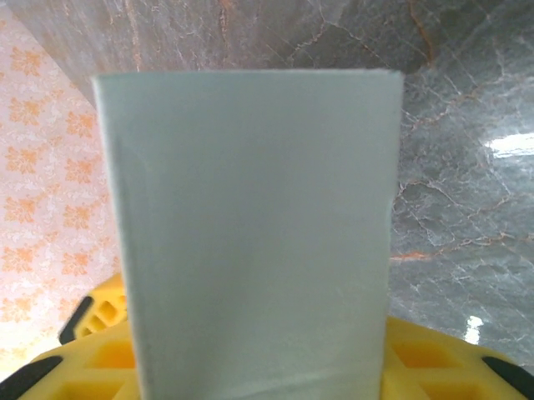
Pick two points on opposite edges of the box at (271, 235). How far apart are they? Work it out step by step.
Actual span ≈ 4.2 cm
Edges: (118, 235), (390, 235)
Apparent span = 390 − 118 = 272 px
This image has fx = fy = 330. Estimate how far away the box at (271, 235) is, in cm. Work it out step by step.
Depth = focal length × actual span / apparent span = 330 × 4.2 / 272 = 5.1 cm
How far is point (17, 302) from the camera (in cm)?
60.9
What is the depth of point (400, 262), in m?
0.20
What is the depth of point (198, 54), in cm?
20.5
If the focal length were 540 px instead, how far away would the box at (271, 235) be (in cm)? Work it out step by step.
Depth = focal length × actual span / apparent span = 540 × 4.2 / 272 = 8.3 cm
